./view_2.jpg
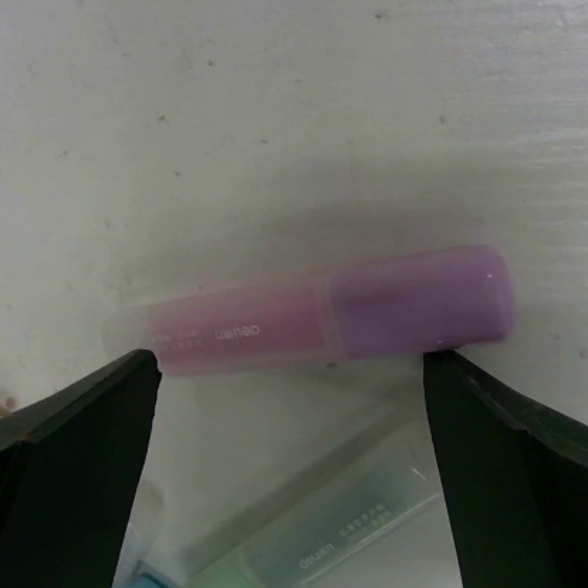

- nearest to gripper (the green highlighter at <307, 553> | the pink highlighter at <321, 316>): The pink highlighter
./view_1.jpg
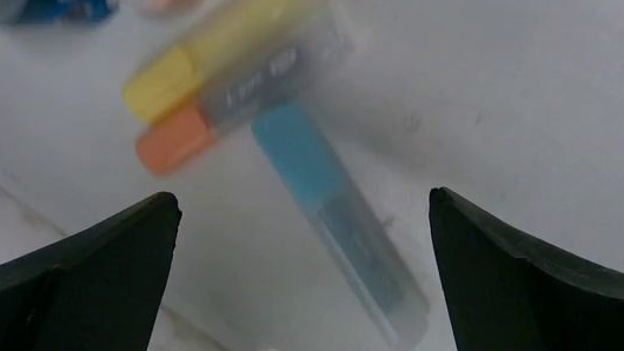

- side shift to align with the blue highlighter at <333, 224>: Right 1.1cm
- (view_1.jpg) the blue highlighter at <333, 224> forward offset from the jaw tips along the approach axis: 1.6cm
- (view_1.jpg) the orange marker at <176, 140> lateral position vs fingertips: Left 5.9cm
